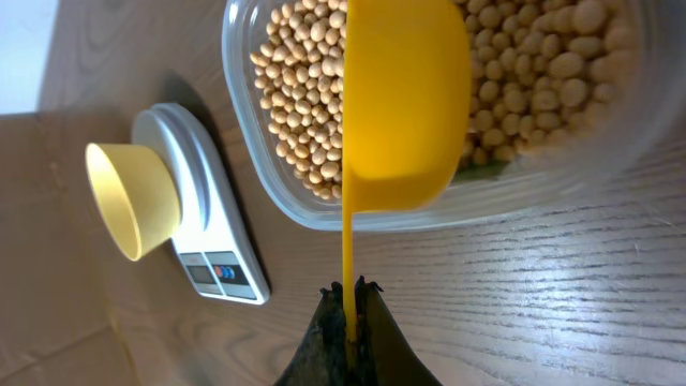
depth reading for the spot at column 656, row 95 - 2.9 inches
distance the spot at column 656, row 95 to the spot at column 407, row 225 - 3.1 inches
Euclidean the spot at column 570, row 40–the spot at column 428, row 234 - 5.1 inches
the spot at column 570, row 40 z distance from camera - 4.0 inches
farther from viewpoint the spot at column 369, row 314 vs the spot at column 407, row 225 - the spot at column 407, row 225
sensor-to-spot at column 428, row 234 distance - 8.2 inches
